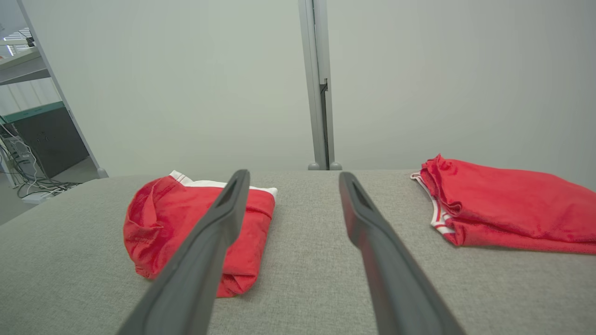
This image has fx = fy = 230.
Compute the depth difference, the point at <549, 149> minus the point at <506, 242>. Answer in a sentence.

Subtracting the depth of the point at <506, 242> from that of the point at <549, 149> gives 0.363 meters.

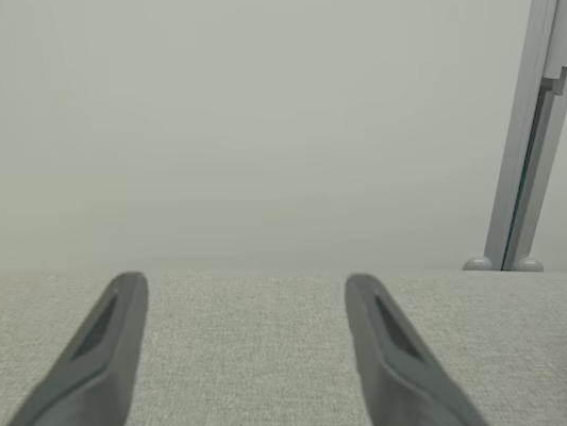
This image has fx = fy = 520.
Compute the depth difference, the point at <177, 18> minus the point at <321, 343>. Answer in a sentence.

Subtracting the depth of the point at <321, 343> from that of the point at <177, 18> gives 0.319 meters.

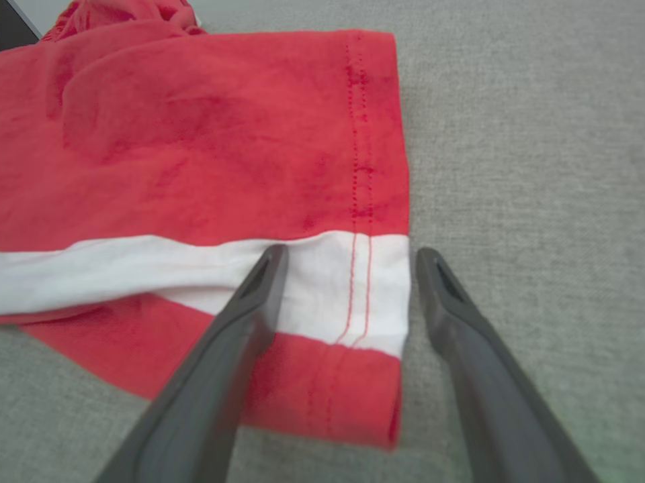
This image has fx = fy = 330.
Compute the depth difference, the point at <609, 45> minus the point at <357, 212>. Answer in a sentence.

Subtracting the depth of the point at <357, 212> from that of the point at <609, 45> gives 0.023 meters.

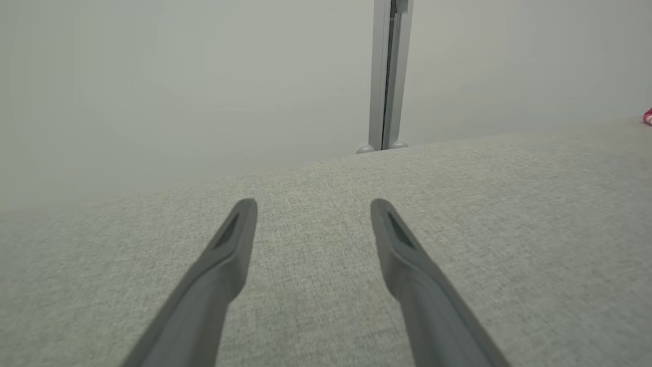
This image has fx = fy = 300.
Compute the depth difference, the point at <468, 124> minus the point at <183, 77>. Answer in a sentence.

Subtracting the depth of the point at <183, 77> from that of the point at <468, 124> gives 0.171 meters.

